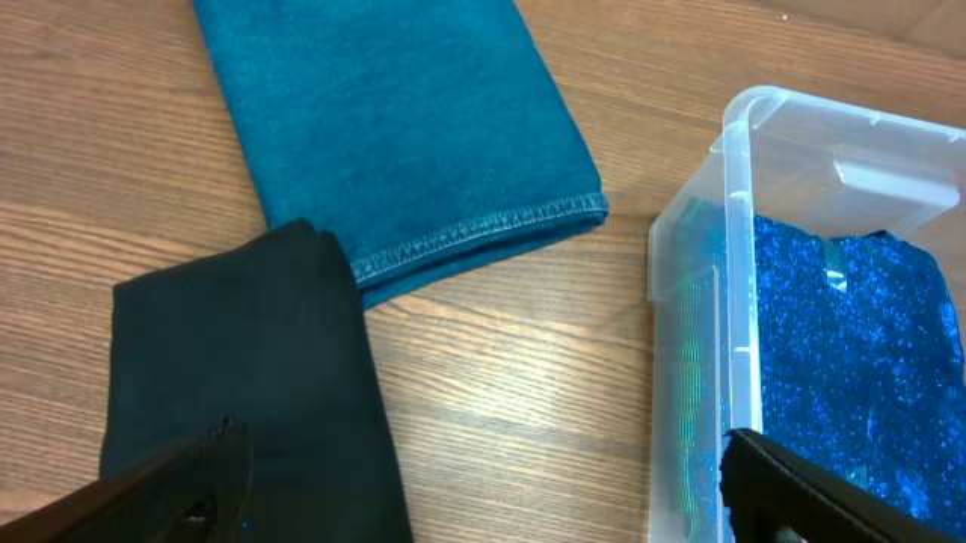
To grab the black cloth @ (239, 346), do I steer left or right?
Should be left.
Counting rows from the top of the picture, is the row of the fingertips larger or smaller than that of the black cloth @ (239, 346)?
The row number is larger for the fingertips.
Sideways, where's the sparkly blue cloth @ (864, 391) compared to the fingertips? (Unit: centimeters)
It's 23.9 centimeters right.
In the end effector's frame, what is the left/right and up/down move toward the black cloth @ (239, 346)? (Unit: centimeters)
It's 13.1 centimeters left and 7.8 centimeters down.
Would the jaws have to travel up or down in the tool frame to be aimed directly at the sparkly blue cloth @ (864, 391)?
It's down.
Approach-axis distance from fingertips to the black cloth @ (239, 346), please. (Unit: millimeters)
The black cloth @ (239, 346): 146 millimeters.
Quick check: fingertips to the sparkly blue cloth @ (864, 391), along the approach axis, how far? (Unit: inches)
Estimated 6.7 inches.
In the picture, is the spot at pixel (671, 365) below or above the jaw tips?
In the picture, the spot at pixel (671, 365) is above the jaw tips.
